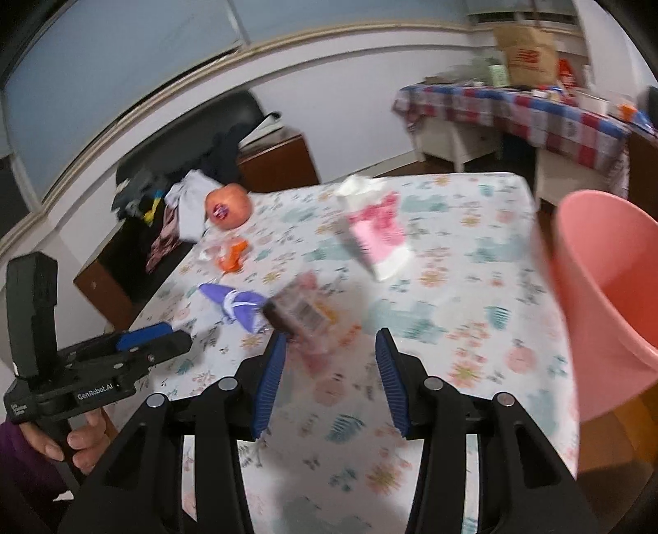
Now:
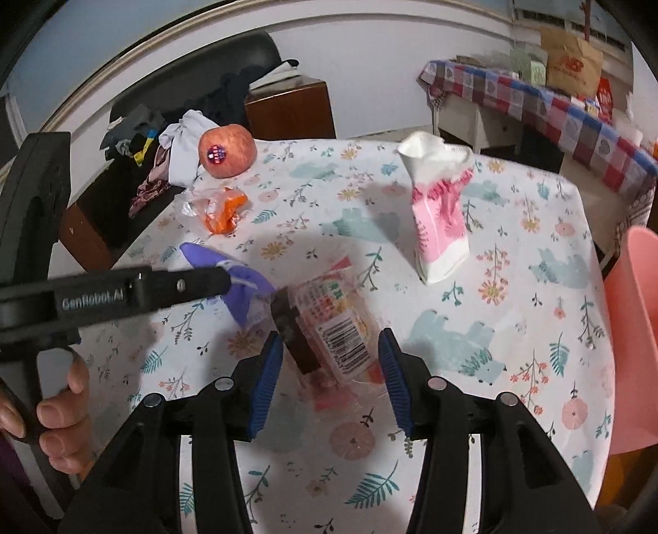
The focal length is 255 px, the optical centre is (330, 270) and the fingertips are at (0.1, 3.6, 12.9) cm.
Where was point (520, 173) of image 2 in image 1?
[463, 181]
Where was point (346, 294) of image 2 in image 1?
[318, 298]
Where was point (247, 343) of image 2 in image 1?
[255, 340]
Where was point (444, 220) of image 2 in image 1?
[381, 233]
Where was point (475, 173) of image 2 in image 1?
[424, 191]
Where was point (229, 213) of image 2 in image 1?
[236, 255]
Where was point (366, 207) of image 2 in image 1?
[337, 236]
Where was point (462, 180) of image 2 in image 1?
[388, 202]
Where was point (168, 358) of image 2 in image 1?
[198, 361]
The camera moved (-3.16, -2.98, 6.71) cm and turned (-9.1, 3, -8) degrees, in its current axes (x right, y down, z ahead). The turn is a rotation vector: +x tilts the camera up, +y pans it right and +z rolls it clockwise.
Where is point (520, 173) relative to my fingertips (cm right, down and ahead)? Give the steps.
In image 1: (463, 181)
Lens distortion: too large to triangulate
Estimated depth ≈ 20.8 cm
Right of the camera ≈ 21.2 cm
Down from the camera ≈ -10.8 cm
Offset = (right, down, depth) - fingertips = (21.2, -10.8, 20.8) - (0.1, 3.6, 12.9) = (21.1, -14.4, 7.9) cm
Would the fingertips close on that exact spot? no
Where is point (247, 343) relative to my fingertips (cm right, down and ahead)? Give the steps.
In image 1: (255, 340)
Lens distortion: small
Corrected for the turn = (255, 340) rotated by (9.1, -3, 8) degrees = (236, 287)
Shift in y = 287 - 343 = -56 px
Pixels from centre = 287 - 270 = 17 px
Depth = (focal length × move down - pixels from centre × move ahead) / shift = (255 × (-2.98) - 17 × 6.71) / (-56) = (-759.9 - 114.07) / (-56) = -873.97 / (-56) = 15.6 cm
Right of the camera ≈ -5.4 cm
Down from the camera ≈ 4.7 cm
Offset = (right, down, depth) - fingertips = (-5.4, 4.7, 15.6) - (0.1, 3.6, 12.9) = (-5.5, 1.1, 2.7) cm
Would the fingertips close on that exact spot? no
